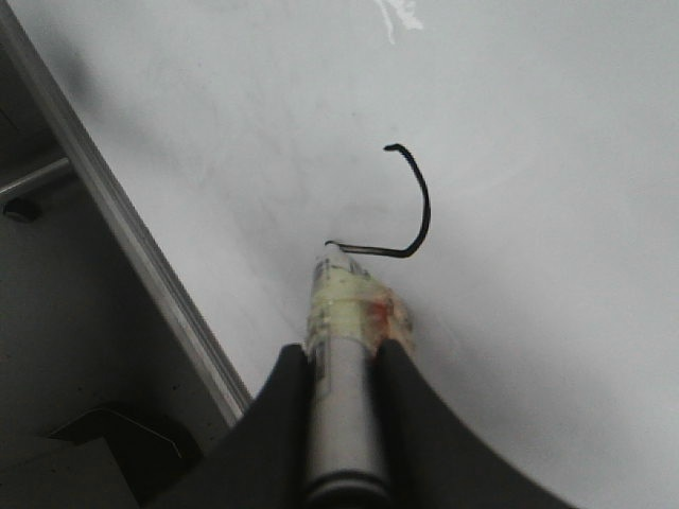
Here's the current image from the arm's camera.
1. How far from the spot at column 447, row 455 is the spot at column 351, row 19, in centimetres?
about 15.8 centimetres
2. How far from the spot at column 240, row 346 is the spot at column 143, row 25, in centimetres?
about 15.7 centimetres
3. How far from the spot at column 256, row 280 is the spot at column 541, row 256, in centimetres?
about 11.9 centimetres
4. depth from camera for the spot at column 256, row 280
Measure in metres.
about 0.227 metres
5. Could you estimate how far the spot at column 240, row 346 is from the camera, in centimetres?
about 23.6 centimetres
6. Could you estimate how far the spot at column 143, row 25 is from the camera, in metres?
about 0.247 metres
